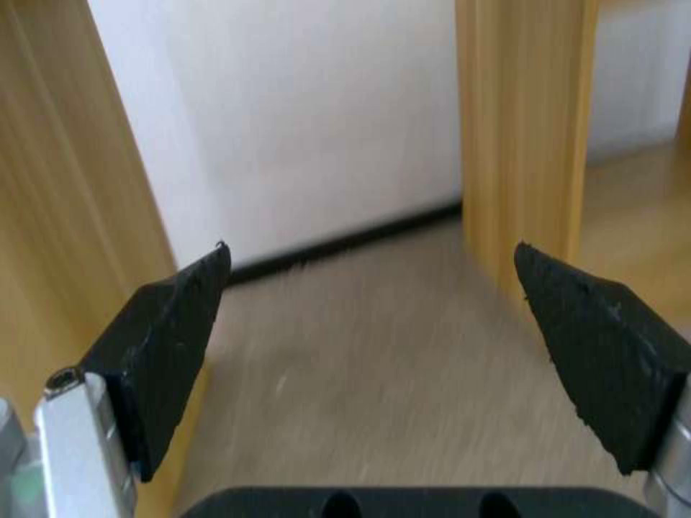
Determine whether the surface at <638, 390> is located at a distance greater than 13 centimeters from the camera. Answer: No.
How far off is the surface at <328, 330> from whoever took this picture? Give it in cm. Leave out the unit. Answer: 75.0
Compute the depth of the surface at <450, 168> in camera coordinates. Give it in cm. Leave out the unit. Answer: 93.9
What's the distance between the surface at <427, 229> and the surface at <638, 390>? Give it in cm. Leave out the unit. Answer: 92.9
What's the distance from my viewpoint to the surface at <543, 378>? Give it in cm. Leave out the unit. Answer: 54.6
In this image, is the surface at <611, 375> over 3.7 centimeters away from the camera? Answer: Yes.
Which is further off, the surface at <427, 229> or the surface at <517, 116>? Answer: surface at <427, 229>
Estimate how far the surface at <611, 375> lies from the surface at <328, 330> in the physical scene. Give it in cm. Leave out the unit. Answer: 68.2
